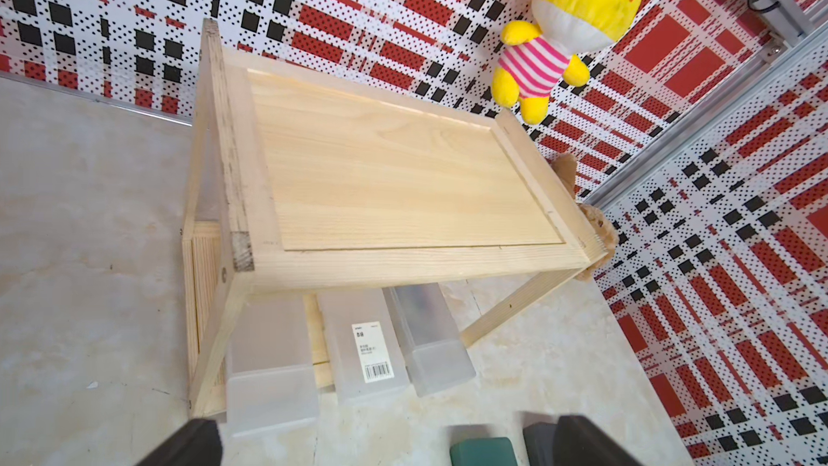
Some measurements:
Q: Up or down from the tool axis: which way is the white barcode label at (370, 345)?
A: Go down.
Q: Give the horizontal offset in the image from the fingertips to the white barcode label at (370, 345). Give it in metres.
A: That's 0.014 m to the left.
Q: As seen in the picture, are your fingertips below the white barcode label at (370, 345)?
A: Yes.
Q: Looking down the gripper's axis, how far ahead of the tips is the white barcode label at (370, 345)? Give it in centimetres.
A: Around 21.8 cm to go.
